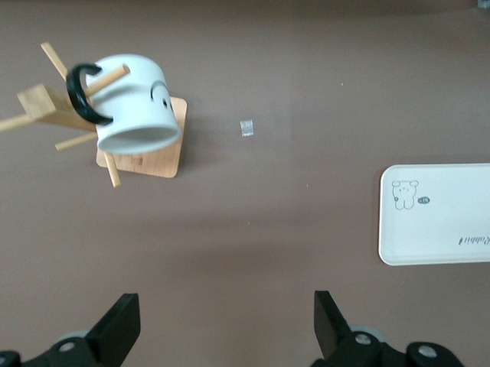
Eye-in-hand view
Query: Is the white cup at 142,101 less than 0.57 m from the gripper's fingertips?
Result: Yes
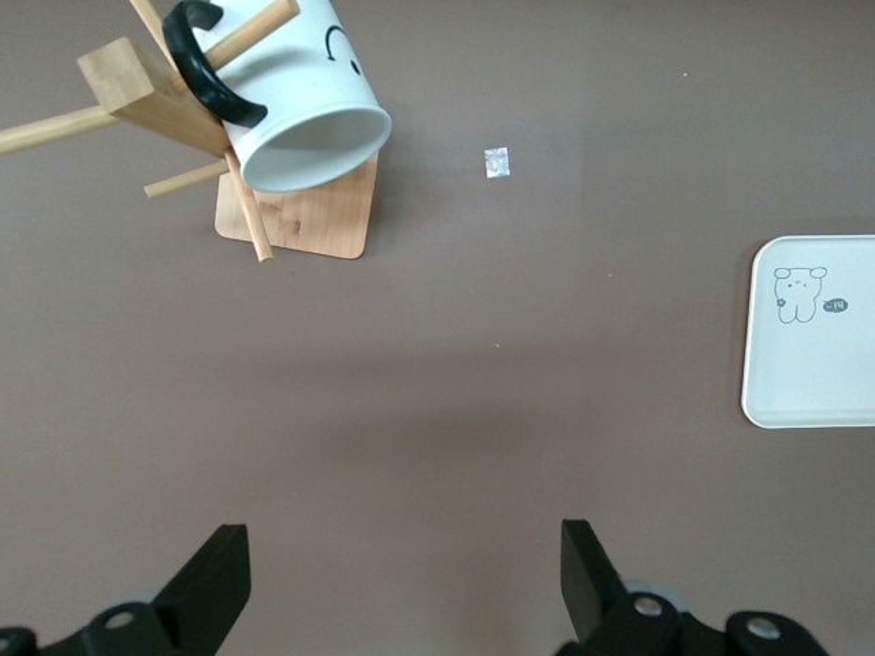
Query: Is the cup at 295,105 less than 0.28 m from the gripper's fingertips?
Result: Yes
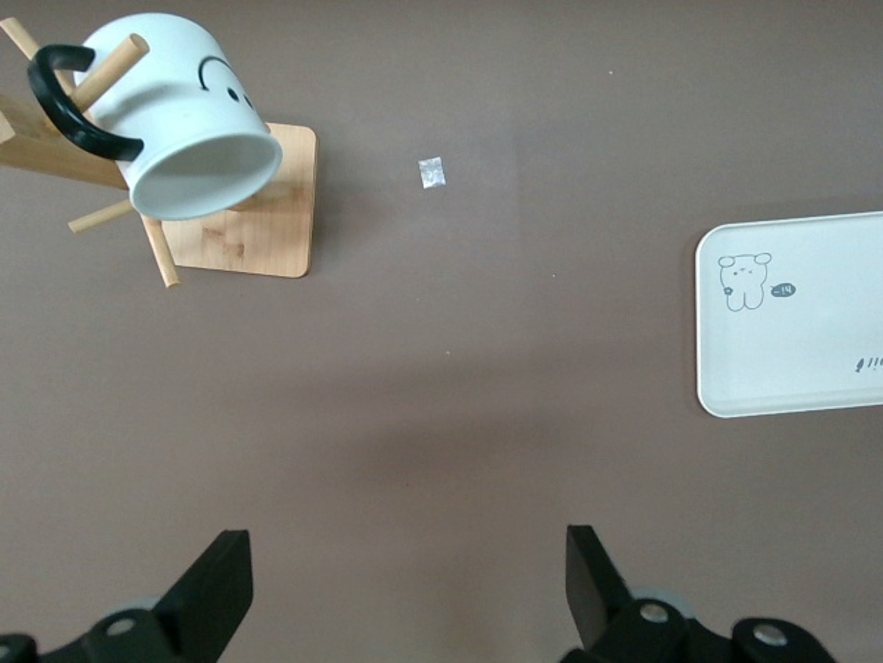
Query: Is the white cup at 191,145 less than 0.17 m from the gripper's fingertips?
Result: No
